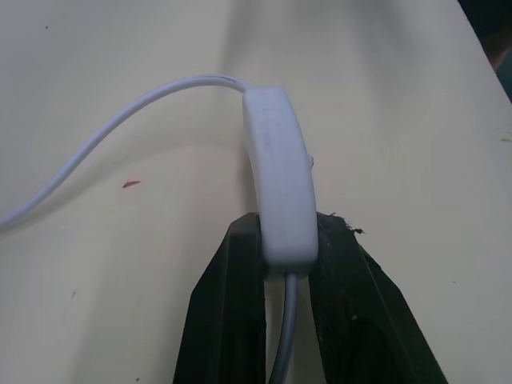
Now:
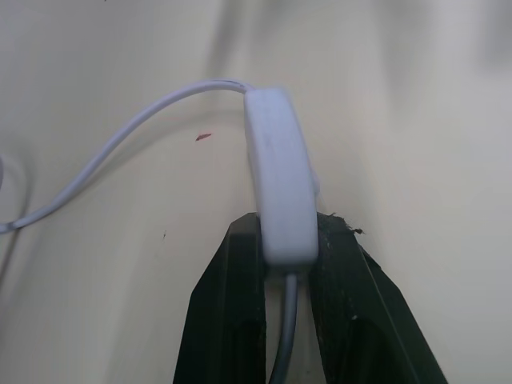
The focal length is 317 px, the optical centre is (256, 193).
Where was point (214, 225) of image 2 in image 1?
[166, 279]
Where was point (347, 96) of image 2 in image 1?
[318, 140]
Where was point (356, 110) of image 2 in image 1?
[327, 155]
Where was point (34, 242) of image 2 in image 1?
out of view
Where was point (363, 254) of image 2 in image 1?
on the gripper
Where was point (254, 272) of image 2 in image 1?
on the gripper
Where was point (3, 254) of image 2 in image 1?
out of view
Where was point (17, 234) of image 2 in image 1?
out of view
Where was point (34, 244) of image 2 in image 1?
out of view
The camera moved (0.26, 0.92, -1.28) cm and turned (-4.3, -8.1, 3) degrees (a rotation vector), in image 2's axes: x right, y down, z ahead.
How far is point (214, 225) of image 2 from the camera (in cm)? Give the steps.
Match in image 1: (166, 279)
Lens distortion: small
Corrected for the turn = (166, 279) rotated by (4.3, 8.1, -3) degrees = (218, 255)
Parallax in y = 255 − 225 = 30 px
Pixels from centre = 255 − 193 = 62 px
Depth = (focal length × move down − pixels from centre × move ahead) / parallax = (317 × 0.92 − 62 × (-1.28)) / 30 = (291.64 − (-79.36)) / 30 = 371 / 30 = 12.4 cm
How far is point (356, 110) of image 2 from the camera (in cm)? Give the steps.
Match in image 1: (327, 155)
Lens distortion: small
Corrected for the turn = (327, 155) rotated by (4.3, 8.1, -3) degrees = (374, 123)
Parallax in x = 374 − 356 = 18 px
Pixels from centre = 374 − 256 = 118 px
Depth = (focal length × move right − pixels from centre × move ahead) / parallax = (317 × 0.26 − 118 × (-1.28)) / 18 = (82.42 − (-151.04)) / 18 = 233.46 / 18 = 13.0 cm
